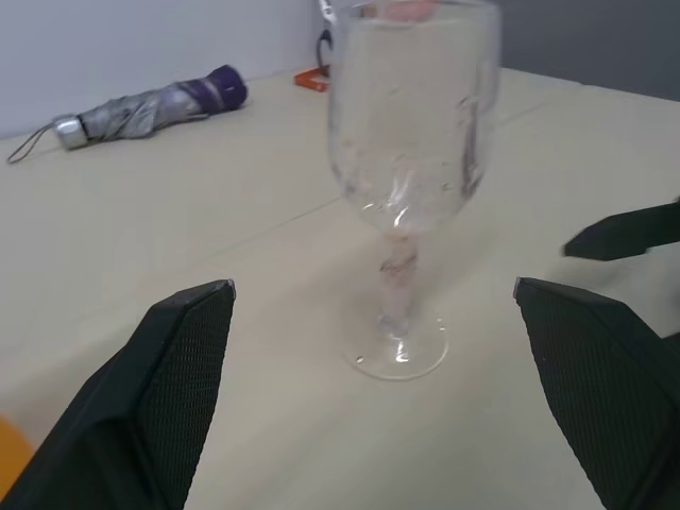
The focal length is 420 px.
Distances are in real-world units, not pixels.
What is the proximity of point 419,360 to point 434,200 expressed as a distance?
111mm

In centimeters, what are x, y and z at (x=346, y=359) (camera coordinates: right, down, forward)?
(0.3, 6.1, 25.1)

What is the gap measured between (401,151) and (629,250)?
0.524ft

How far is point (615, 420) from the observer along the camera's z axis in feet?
0.22

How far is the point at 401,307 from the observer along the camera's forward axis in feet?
0.80

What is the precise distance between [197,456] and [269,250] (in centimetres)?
26.5

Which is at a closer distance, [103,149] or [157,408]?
[157,408]

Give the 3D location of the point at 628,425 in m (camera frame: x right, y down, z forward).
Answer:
(0.045, 0.026, 0.066)

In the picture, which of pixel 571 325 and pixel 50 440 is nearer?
pixel 50 440

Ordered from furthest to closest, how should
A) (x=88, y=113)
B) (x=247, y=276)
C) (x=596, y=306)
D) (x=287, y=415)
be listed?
(x=88, y=113), (x=247, y=276), (x=287, y=415), (x=596, y=306)

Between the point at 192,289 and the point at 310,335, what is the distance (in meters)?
0.18

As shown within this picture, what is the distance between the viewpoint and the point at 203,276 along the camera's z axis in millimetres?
311

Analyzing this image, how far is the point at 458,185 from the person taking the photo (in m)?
0.18

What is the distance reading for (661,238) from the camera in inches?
9.14

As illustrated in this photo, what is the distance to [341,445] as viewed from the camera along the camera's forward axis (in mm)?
209

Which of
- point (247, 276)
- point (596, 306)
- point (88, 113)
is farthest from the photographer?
point (88, 113)

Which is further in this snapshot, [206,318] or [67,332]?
[67,332]

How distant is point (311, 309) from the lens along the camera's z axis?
0.28 meters

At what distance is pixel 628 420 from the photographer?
0.07 metres

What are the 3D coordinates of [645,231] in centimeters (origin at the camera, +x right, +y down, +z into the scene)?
(16.8, -1.5, 23.2)

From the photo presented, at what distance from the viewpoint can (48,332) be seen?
27.0 cm
